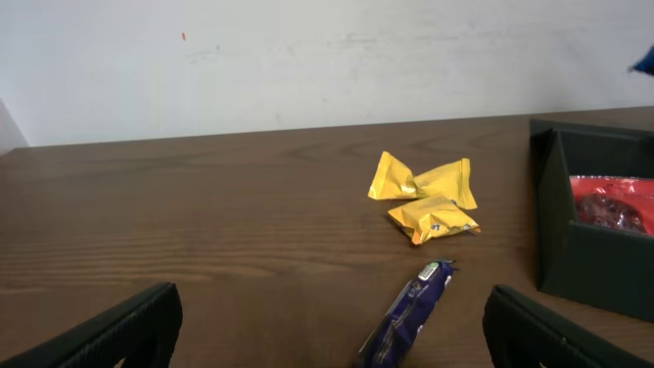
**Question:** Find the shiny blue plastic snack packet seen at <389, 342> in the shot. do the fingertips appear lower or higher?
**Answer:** higher

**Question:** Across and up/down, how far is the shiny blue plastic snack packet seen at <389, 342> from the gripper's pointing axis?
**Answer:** right by 4.3 centimetres, then down by 12.8 centimetres

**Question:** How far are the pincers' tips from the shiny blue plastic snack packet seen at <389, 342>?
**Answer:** ~16.1 centimetres

